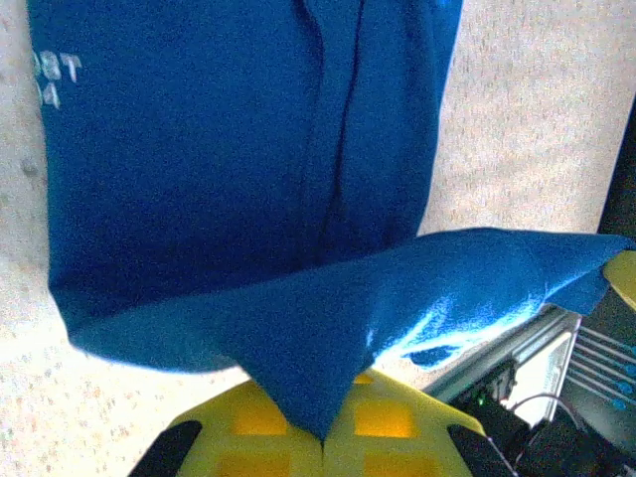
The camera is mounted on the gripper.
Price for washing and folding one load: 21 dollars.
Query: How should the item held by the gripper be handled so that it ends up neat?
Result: Keep a gentle grip on its edge, lift it slowly and smooth out the wrinkles as you lay it flat.
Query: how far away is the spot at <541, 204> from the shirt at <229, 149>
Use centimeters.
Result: About 37.8 cm.
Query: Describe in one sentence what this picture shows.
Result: A yellow gripper is pinching a piece of blue fabric that lies on a pale speckled surface, with some dark equipment and cables in the lower right corner.
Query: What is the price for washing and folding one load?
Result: 21 dollars
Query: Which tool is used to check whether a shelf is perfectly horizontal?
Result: A spirit level
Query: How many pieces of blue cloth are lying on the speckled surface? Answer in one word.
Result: One
